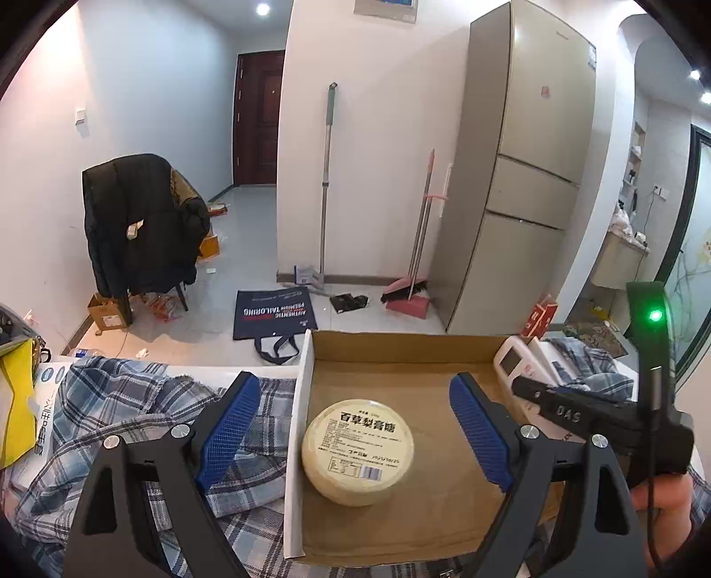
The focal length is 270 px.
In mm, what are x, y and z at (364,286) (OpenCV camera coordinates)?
(55, -85, 1701)

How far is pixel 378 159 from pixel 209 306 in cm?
123.4

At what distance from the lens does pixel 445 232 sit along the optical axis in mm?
1420

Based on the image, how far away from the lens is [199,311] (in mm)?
1373

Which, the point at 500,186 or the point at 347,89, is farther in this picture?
the point at 347,89

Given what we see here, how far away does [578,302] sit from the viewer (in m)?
1.842

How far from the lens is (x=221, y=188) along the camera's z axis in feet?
10.518

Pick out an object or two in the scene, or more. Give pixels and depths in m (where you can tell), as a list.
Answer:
- white printed package (49, 400)
- yellow bag (16, 400)
- round cream tin (358, 451): 0.143 m

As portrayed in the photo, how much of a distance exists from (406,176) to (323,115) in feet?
1.785

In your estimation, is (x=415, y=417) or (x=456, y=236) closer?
(x=415, y=417)

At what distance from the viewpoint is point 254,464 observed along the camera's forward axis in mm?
164

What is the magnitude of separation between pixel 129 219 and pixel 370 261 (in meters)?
1.326

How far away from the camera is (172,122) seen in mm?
1682

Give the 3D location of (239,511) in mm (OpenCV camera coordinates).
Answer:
(-82, 149, 136)

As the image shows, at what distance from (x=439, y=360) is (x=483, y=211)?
3.240ft

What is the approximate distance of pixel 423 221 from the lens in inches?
49.65

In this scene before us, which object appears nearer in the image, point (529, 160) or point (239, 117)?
point (529, 160)

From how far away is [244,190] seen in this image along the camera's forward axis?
3.431 metres
